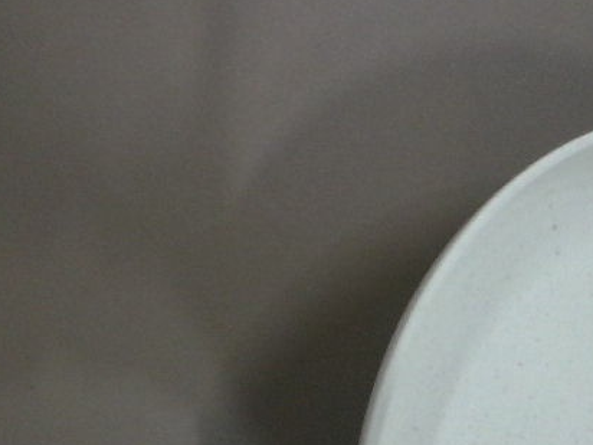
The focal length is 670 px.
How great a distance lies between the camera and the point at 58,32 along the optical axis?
0.546 ft

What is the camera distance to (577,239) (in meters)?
0.187

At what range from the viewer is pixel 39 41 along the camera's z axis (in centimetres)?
16.5

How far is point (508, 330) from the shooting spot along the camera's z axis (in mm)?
184

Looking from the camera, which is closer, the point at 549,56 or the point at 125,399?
the point at 125,399

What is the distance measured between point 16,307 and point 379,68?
0.117 m

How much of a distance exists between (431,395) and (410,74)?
0.090 m

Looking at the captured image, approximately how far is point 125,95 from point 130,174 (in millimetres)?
21

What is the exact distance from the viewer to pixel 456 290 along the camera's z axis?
172 millimetres

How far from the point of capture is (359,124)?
0.627 ft

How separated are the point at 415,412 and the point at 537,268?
5.2cm

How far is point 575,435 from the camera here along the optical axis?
192 mm

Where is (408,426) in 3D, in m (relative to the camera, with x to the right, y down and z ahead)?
(0.028, 0.051, 0.171)

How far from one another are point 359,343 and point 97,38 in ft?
0.365

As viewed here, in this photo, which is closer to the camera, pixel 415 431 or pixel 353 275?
pixel 415 431

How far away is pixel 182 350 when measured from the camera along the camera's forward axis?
0.184m

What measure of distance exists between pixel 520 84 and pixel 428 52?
33 mm

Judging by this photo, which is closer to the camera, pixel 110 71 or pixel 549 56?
pixel 110 71

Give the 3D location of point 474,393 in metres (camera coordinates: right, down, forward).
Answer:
(0.047, 0.046, 0.181)

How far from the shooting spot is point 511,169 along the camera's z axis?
8.15 inches

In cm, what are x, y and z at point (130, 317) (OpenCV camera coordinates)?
(-4.4, 2.5, 17.9)
